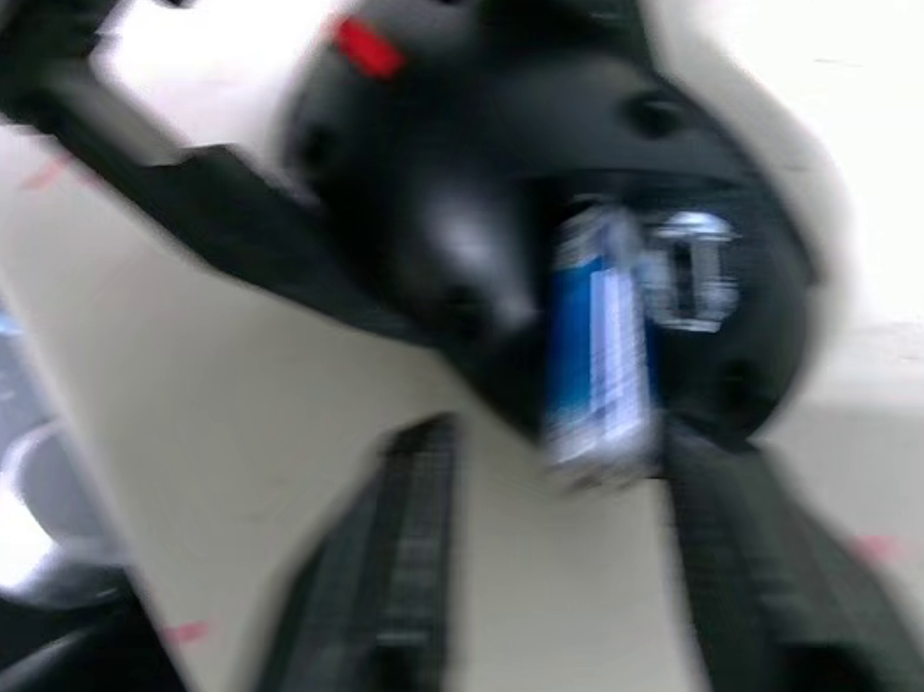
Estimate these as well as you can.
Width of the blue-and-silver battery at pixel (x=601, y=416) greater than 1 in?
No
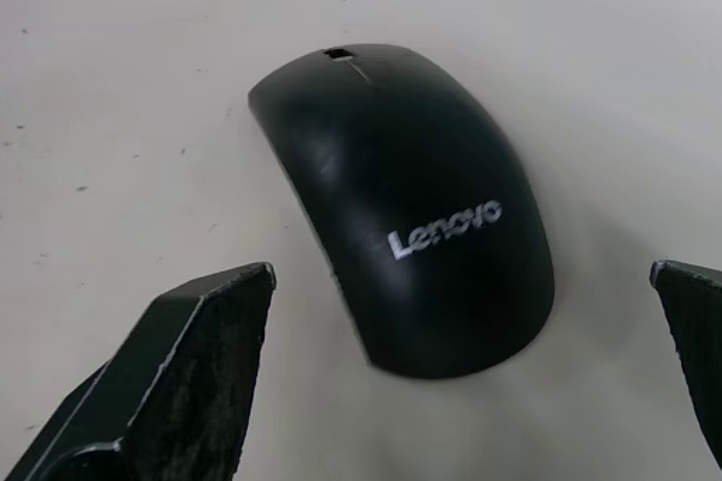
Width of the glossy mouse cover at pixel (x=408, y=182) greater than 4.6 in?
No
